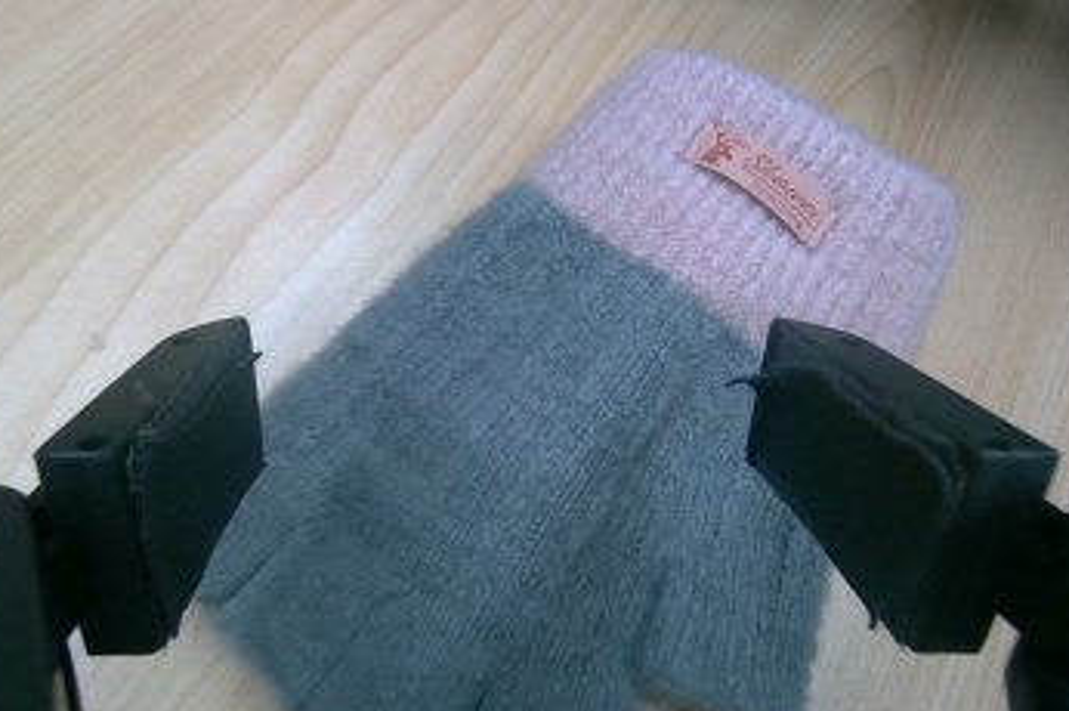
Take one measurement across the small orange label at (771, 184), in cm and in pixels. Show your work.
True span ~ 3.2 cm
Edges: (699, 133), (830, 225)
Span in the image = sqrt((830 - 699)**2 + (225 - 133)**2) = 160 px
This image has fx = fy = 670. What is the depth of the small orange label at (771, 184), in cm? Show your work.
Depth = focal length * true span / span in the image = 670 * 3.2 / 160 = 13.4 cm
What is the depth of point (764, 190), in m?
0.13
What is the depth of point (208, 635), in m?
0.12
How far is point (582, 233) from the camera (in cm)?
13.3
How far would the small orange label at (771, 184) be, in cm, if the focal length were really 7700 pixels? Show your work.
Depth = focal length * true span / span in the image = 7700 * 3.2 / 160 = 154.0 cm
